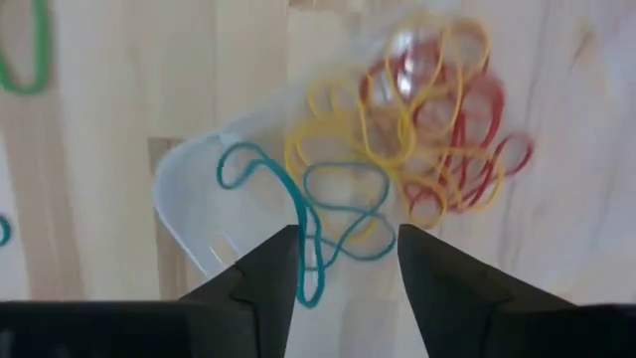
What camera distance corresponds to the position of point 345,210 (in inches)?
8.69

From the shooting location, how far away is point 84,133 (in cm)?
20.4

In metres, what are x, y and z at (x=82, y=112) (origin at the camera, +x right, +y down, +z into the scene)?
(-0.149, -0.043, 0.201)

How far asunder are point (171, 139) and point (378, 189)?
5.46 inches

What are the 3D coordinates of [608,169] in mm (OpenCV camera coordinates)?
(201, -9, 222)

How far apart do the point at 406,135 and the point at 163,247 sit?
181 millimetres

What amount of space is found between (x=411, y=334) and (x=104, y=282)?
229 mm

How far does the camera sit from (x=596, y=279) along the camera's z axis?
0.793ft

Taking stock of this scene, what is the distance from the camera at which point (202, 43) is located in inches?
7.65

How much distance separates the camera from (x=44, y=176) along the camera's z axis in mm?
209

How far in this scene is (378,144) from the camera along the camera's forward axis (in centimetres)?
20.8

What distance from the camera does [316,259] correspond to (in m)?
0.228

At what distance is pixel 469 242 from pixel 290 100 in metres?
0.159

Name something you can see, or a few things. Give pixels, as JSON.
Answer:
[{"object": "teal band", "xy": [301, 213]}, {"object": "clear bin", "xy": [189, 215]}]

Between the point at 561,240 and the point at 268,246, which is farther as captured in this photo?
the point at 561,240

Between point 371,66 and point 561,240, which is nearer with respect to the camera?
point 371,66

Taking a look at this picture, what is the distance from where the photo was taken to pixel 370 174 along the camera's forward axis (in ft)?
0.704

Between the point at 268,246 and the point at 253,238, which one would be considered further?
the point at 253,238
